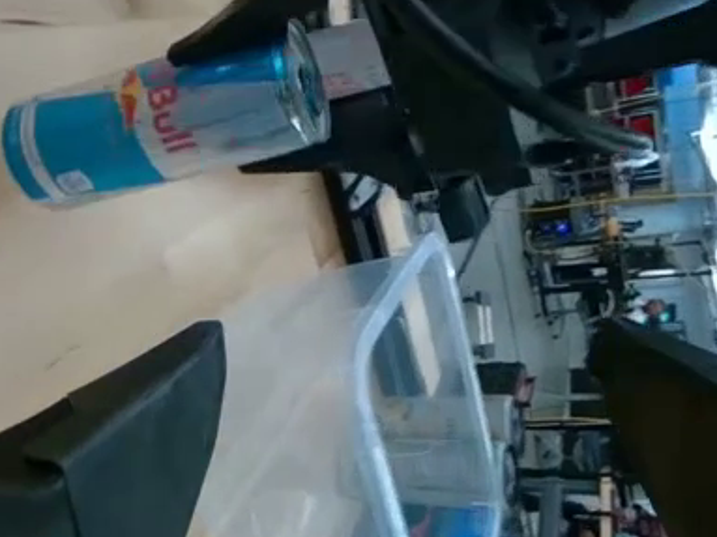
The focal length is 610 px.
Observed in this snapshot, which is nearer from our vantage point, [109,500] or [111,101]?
[109,500]

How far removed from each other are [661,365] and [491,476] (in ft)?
1.451

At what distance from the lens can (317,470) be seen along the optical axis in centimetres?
32.9

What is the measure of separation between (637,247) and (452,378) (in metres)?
4.837

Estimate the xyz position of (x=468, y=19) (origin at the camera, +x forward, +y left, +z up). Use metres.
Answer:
(0.206, -0.038, 0.085)

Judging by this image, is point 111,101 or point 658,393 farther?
point 111,101

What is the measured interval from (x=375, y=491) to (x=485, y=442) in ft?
0.698

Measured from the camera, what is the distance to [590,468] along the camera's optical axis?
350.7 centimetres

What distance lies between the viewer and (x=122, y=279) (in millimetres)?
351

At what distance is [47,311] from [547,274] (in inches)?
197.20

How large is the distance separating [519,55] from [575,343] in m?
5.188

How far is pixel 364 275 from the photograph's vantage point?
0.402 m

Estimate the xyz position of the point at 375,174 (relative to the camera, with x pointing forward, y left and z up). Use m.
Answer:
(0.268, -0.007, 0.042)

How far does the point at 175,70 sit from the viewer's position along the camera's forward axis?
232mm

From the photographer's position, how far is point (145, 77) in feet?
0.773

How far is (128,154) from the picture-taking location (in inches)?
9.42

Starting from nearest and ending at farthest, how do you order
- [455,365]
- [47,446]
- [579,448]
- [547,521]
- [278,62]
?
[47,446] → [278,62] → [455,365] → [547,521] → [579,448]

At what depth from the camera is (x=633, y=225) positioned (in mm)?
4800

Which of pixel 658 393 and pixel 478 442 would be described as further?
pixel 478 442

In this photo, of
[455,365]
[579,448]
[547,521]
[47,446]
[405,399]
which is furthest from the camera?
[579,448]

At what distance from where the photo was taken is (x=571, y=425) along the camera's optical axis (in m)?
3.788

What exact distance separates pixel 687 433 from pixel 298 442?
27.4 cm

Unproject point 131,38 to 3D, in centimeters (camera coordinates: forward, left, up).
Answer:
(37.4, 14.3, 14.5)
